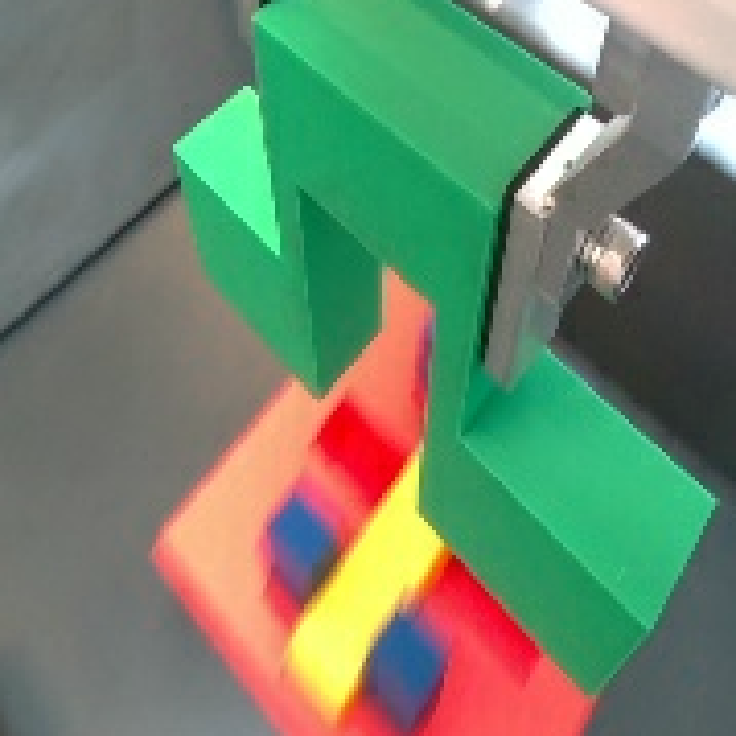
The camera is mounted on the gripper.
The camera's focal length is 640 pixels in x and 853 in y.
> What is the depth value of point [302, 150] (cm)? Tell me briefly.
In camera coordinates, point [302, 150] has a depth of 14.1 cm.
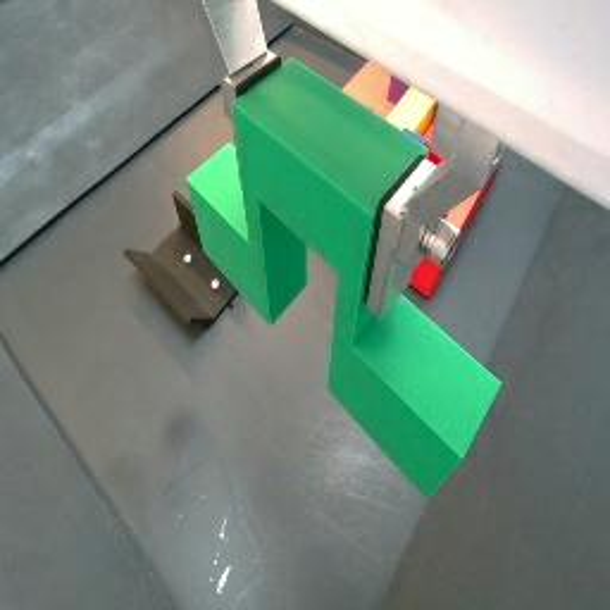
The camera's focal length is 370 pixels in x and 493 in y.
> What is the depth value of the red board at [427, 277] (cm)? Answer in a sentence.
In camera coordinates, the red board at [427, 277] has a depth of 43.4 cm.
